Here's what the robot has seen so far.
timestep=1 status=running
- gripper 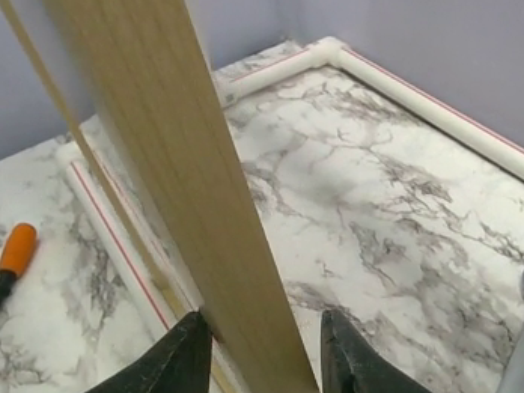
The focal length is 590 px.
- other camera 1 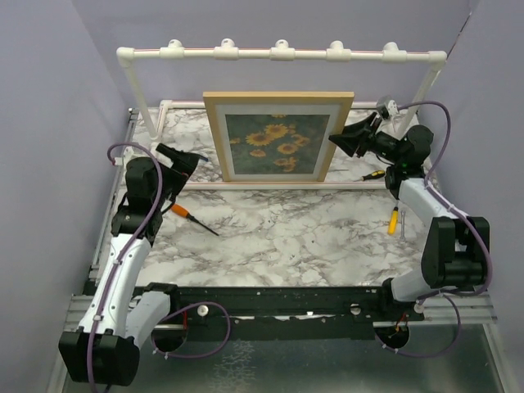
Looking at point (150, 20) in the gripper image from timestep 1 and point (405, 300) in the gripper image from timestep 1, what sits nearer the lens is point (150, 20) in the gripper image from timestep 1.
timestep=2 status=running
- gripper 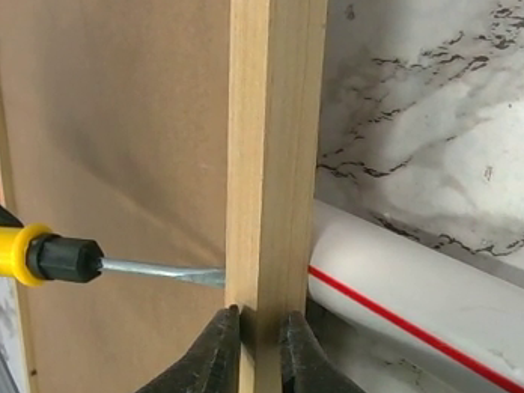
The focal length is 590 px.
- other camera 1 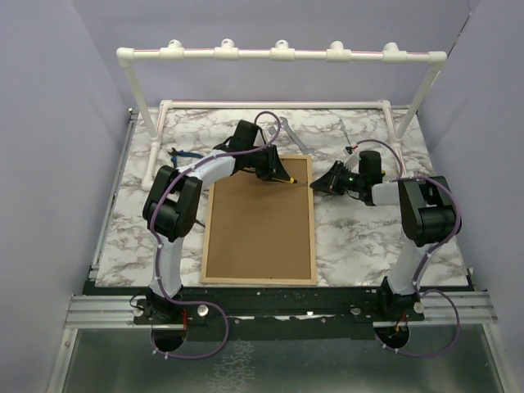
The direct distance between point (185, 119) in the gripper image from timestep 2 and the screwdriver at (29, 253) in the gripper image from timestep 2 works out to 2.4 inches.
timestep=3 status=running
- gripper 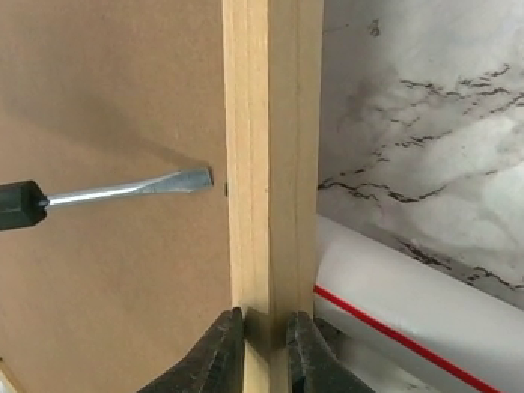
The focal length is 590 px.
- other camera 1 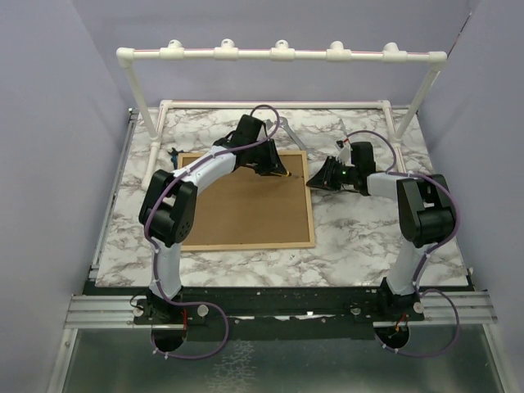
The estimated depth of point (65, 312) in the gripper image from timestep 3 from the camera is 11.2 inches.
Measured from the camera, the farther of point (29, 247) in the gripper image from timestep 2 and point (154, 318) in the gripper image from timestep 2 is point (154, 318) in the gripper image from timestep 2.
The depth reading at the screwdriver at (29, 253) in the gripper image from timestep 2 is 7.0 inches.
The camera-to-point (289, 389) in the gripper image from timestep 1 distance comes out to 5.8 inches.
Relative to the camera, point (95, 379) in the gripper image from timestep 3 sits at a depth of 10.8 inches.
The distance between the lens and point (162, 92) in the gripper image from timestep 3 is 6.7 inches.
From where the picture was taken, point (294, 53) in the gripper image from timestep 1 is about 32.4 inches away.
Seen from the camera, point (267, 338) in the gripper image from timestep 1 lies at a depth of 5.4 inches.
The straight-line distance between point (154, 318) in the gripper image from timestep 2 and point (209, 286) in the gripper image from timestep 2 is 2.1 inches.
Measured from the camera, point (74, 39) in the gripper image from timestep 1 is 3.6 inches away.
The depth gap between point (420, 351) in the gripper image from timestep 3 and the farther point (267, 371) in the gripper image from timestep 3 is 0.8 inches.
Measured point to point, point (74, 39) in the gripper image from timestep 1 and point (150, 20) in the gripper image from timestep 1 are 0.5 inches apart.
